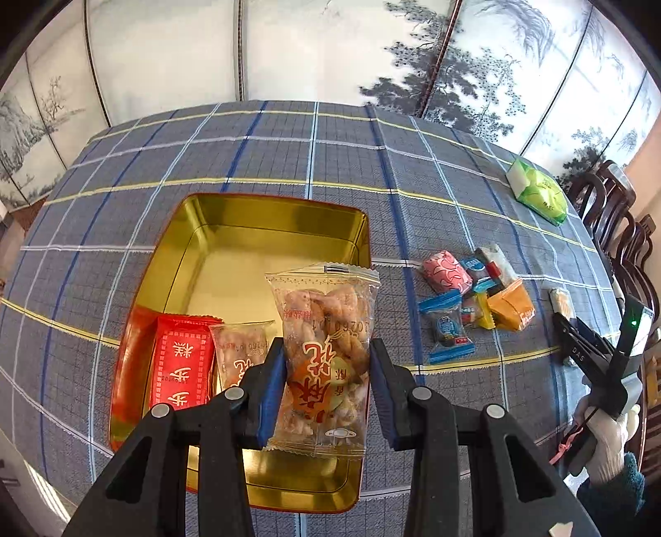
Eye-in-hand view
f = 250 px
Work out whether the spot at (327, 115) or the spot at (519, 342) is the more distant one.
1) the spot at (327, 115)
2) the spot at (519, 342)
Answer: 1)
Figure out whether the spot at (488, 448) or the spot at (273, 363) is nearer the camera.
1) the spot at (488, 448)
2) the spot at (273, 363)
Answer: 1)
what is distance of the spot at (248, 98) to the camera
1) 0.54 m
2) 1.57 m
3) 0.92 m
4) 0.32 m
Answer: 1)
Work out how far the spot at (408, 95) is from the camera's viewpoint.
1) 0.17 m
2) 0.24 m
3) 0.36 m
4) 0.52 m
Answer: 4)
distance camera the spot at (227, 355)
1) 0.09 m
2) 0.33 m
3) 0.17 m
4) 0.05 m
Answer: 3)
